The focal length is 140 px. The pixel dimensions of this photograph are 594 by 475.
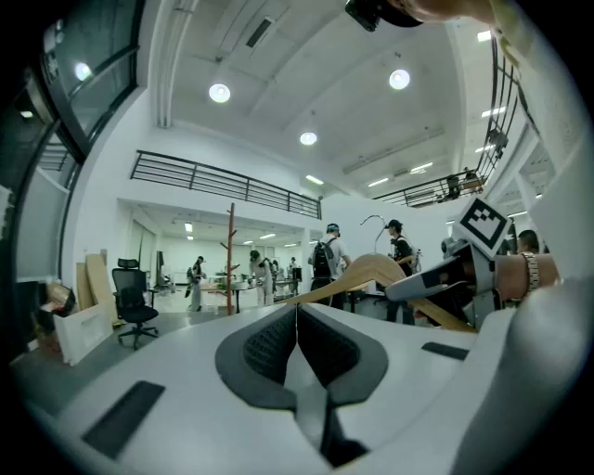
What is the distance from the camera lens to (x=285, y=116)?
402.5 cm

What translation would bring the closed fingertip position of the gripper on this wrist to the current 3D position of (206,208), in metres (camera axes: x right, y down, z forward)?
(-2.275, -0.720, 3.094)

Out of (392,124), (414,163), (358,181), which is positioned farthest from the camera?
(358,181)

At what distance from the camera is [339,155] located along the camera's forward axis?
19.091 ft

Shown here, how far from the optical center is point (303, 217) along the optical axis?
5313mm

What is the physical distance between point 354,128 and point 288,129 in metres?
2.492

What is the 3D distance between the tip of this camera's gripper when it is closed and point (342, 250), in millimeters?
2061

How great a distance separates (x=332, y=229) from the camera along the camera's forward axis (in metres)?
2.273

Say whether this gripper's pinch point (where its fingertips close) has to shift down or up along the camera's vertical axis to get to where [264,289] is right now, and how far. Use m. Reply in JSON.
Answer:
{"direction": "down", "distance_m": 1.256}

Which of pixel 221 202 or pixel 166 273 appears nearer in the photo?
pixel 221 202

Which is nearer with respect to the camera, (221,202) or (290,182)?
(221,202)

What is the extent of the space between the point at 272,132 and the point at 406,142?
18.435 feet

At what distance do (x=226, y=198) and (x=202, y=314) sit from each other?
3167mm

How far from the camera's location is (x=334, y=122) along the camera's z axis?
4.209 metres

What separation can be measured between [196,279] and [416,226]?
6.680m

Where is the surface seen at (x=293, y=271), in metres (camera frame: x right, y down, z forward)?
(-0.078, 1.527, 5.677)

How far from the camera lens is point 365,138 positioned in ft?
15.493

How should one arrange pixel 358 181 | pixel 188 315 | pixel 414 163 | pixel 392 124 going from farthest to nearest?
pixel 358 181 > pixel 414 163 > pixel 392 124 > pixel 188 315

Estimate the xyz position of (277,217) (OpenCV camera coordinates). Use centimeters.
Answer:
(-58.2, -55.8, 458.2)

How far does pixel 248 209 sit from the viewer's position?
3952mm

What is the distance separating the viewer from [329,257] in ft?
5.908

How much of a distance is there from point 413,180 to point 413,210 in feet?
15.924

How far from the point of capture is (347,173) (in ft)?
22.380

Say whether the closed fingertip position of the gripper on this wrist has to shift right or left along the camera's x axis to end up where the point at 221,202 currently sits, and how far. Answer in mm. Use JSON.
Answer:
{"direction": "left", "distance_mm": 2003}

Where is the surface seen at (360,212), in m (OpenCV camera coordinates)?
(2.304, -0.766, 4.700)

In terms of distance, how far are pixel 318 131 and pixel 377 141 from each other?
2.504 m

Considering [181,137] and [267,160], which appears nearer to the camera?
[181,137]
